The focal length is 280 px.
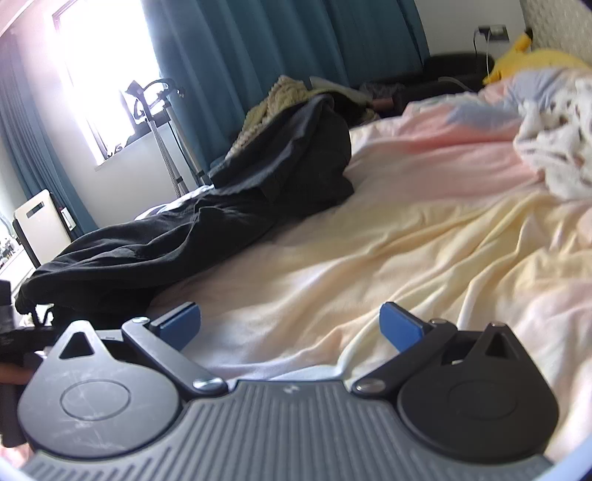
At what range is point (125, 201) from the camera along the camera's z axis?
1633mm

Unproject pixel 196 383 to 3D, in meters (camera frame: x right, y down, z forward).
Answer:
(-0.022, 0.034, 0.057)

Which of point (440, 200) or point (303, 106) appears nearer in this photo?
point (440, 200)

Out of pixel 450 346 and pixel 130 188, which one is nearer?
pixel 450 346

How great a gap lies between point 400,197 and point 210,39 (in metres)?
1.480

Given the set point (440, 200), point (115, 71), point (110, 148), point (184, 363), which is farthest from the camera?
point (110, 148)

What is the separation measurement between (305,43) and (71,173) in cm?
176.8

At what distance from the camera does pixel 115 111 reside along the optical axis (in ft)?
4.715

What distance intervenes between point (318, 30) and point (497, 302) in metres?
1.654

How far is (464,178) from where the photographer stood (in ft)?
1.047

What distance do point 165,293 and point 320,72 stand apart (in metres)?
1.514

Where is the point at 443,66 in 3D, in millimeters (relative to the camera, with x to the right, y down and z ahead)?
(906, -1033, 1210)

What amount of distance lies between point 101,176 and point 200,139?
78.6 cm

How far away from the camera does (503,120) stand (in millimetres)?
345

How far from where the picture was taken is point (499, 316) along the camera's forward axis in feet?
0.514

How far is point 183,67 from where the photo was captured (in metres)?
1.251

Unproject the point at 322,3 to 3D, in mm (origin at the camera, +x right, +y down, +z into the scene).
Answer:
(187, -1364, 1148)

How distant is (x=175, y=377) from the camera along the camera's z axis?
58 mm

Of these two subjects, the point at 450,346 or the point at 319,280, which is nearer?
the point at 450,346

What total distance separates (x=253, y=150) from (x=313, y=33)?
134.8 cm

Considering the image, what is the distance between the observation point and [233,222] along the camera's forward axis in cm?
33.1

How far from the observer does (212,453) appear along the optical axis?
36mm

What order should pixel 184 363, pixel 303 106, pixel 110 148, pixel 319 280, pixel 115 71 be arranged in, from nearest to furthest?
1. pixel 184 363
2. pixel 319 280
3. pixel 303 106
4. pixel 115 71
5. pixel 110 148
